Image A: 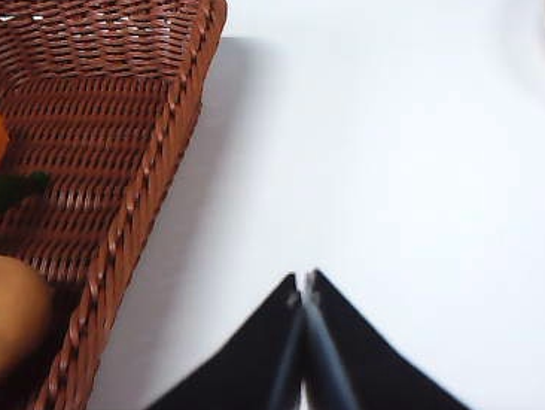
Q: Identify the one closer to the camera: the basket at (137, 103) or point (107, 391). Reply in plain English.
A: Point (107, 391) is the nearer one.
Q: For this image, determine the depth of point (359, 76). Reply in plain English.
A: Looks like 42.3 centimetres.
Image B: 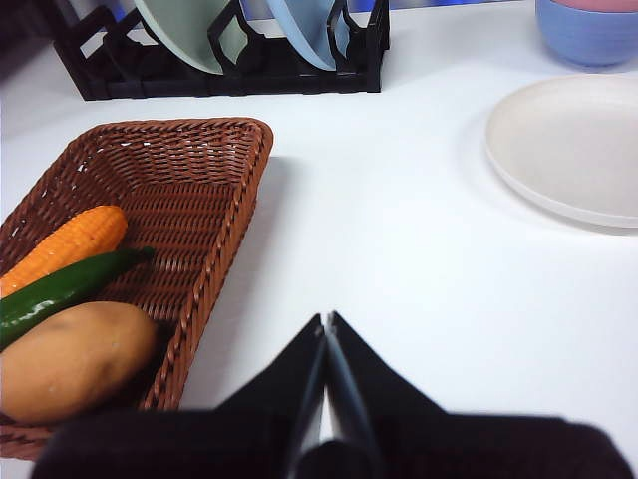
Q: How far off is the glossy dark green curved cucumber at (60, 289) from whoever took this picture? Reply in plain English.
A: I'd estimate 29.1 centimetres.
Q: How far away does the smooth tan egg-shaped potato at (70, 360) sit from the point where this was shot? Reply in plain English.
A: Close to 24.3 centimetres.
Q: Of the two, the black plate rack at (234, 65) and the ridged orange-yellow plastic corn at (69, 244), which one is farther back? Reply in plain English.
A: It would be the black plate rack.
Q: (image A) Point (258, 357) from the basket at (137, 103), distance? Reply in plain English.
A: Looks like 34.2 centimetres.
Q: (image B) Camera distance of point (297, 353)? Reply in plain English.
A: The depth is 10.1 centimetres.
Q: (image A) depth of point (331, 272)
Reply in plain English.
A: 33.3 centimetres from the camera.
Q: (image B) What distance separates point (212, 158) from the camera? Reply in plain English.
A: It's roughly 42.1 centimetres from the lens.
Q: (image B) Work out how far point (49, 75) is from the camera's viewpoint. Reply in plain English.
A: Estimated at 69.5 centimetres.
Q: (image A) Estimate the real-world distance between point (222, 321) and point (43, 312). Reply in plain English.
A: Just about 8.3 centimetres.
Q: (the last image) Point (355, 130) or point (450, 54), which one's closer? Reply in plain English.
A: Point (355, 130).
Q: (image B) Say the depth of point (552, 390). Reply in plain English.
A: 27.3 centimetres from the camera.
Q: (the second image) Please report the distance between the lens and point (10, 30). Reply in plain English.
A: Depth: 81.8 centimetres.
